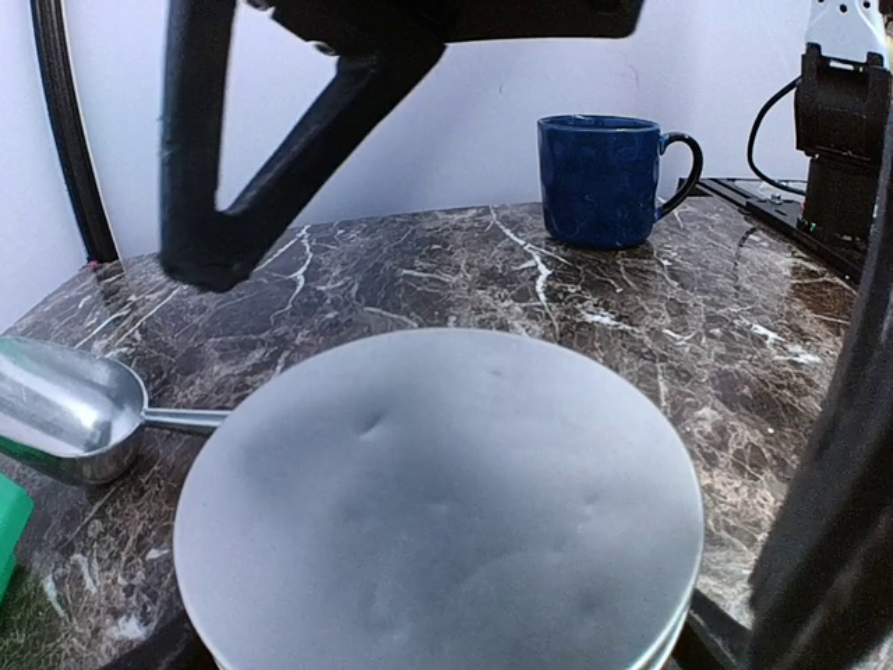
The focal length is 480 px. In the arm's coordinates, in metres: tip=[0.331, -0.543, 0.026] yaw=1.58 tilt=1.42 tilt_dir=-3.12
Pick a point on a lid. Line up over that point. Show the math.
Lid: pixel (429, 499)
Spot straight below the gripper: (447, 590)
Offset right in the image ≈ 0.001 m
Offset up in the image ≈ -0.006 m, ignoring height (the point only appears above the landing spot because of the viewpoint)
Image right, in the arm's axes = (cos(yaw), sin(yaw)) = (cos(1.58), sin(1.58)) = (-0.009, 1.000)
Image up, in the arm's axes = (-sin(yaw), cos(yaw)) = (-1.000, -0.009)
Move = offset right × image right + offset up × image up = 0.001 × (-0.009, 1.000) + (-0.006) × (-1.000, -0.009) = (0.006, 0.001) m
Target = tip + move = (0.331, -0.543) + (0.006, 0.001) = (0.337, -0.542) m
Distance to move = √(0.006² + 0.001²) = 0.006 m
Lined up to begin with (within 0.02 m)? 0.006 < 0.02, so yes
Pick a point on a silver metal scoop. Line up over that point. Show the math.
Silver metal scoop: pixel (76, 408)
Spot straight below the gripper: (447, 590)
Offset right in the image ≈ -0.159 m
Offset up in the image ≈ 0.073 m
Image right, in the arm's axes = (cos(yaw), sin(yaw)) = (cos(1.58), sin(1.58)) = (-0.009, 1.000)
Image up, in the arm's axes = (-sin(yaw), cos(yaw)) = (-1.000, -0.009)
Move = offset right × image right + offset up × image up = -0.159 × (-0.009, 1.000) + 0.073 × (-1.000, -0.009) = (-0.072, -0.160) m
Target = tip + move = (0.331, -0.543) + (-0.072, -0.160) = (0.259, -0.703) m
Distance to move = √((-0.072)² + (-0.160)²) = 0.175 m
Lined up to begin with (within 0.02 m)? 0.175 ≥ 0.02, so no
